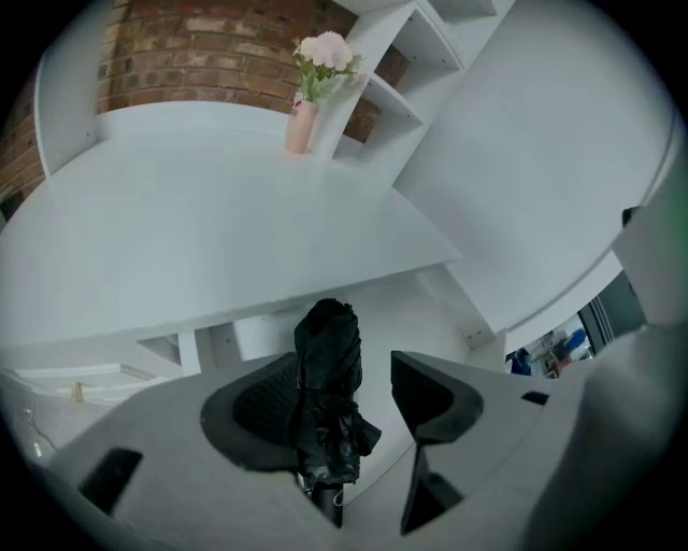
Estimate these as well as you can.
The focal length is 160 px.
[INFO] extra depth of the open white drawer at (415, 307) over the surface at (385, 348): 97 millimetres
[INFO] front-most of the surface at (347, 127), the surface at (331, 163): the surface at (331, 163)
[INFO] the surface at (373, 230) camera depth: 238 millimetres
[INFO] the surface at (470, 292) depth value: 655 millimetres
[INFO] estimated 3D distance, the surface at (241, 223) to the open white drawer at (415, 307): 387 millimetres
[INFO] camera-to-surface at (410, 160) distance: 763 millimetres
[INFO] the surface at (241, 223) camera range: 133 millimetres
